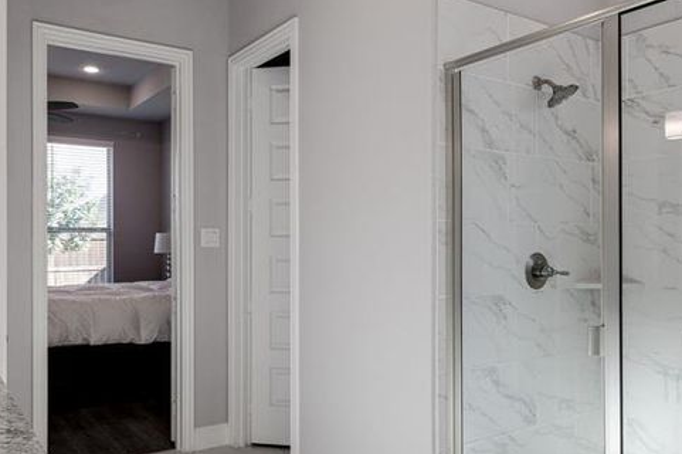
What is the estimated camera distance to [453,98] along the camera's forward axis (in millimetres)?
2312

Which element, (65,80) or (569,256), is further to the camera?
(65,80)

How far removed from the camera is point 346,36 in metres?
2.76

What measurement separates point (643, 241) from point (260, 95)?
2.42 meters

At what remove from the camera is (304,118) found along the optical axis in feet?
10.1

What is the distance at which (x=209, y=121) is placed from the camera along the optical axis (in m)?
3.65

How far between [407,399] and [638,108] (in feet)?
4.15

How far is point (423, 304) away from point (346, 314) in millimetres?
513

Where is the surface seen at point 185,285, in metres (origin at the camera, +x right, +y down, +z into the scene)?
(-0.86, 0.33, 3.56)

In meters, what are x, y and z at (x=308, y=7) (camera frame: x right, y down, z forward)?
(-0.15, -1.01, 3.03)

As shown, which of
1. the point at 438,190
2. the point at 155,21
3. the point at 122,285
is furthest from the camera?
the point at 122,285

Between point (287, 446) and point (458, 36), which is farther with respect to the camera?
point (287, 446)

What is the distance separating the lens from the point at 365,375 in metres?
2.64

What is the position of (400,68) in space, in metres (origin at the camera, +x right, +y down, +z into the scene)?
(0.22, -0.59, 2.44)

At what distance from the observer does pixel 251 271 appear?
144 inches

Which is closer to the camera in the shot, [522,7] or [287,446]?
[522,7]

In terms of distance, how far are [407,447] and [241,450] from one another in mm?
1505

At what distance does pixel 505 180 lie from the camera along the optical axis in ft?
7.33

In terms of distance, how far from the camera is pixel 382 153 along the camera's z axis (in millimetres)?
2542

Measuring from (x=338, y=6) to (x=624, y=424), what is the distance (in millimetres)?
1974

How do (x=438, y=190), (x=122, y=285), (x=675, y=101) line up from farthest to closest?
(x=122, y=285) > (x=438, y=190) > (x=675, y=101)

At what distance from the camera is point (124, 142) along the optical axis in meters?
7.56

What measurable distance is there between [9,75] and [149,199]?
465cm
